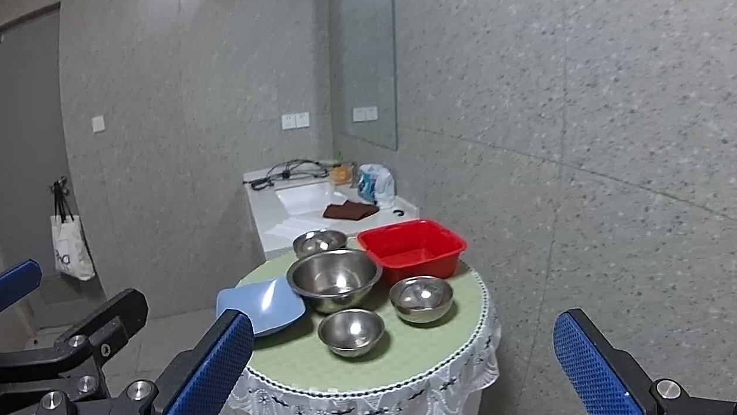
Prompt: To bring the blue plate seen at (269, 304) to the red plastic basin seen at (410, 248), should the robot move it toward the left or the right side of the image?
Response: right

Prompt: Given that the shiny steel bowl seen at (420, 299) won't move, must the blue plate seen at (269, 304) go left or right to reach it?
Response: right

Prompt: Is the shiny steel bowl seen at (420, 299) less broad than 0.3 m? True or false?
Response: True

